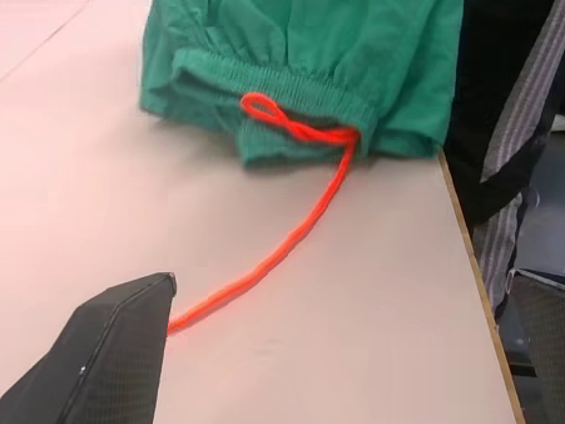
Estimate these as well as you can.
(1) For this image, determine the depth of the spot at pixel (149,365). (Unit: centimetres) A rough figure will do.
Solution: 8 centimetres
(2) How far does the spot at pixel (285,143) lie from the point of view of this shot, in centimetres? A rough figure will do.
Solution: 30 centimetres
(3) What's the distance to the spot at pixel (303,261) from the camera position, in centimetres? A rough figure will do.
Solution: 25 centimetres
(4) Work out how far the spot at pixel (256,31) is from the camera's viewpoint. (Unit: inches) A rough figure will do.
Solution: 12 inches
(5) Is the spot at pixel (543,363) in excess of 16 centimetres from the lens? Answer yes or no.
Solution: No
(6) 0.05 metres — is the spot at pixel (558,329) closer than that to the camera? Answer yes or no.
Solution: No
